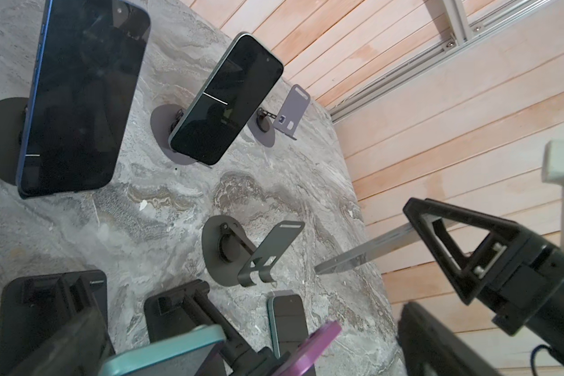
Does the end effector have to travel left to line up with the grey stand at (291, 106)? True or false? False.
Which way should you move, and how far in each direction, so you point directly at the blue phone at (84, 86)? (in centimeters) Translate 11.7 cm to the left and 2.8 cm up.
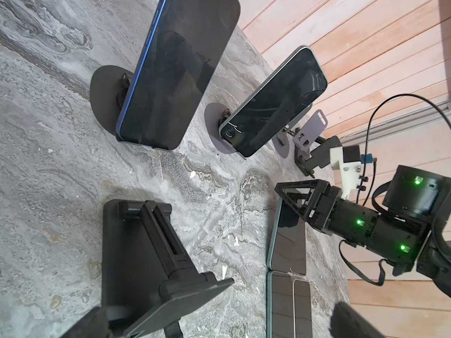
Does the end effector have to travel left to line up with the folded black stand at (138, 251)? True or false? True.
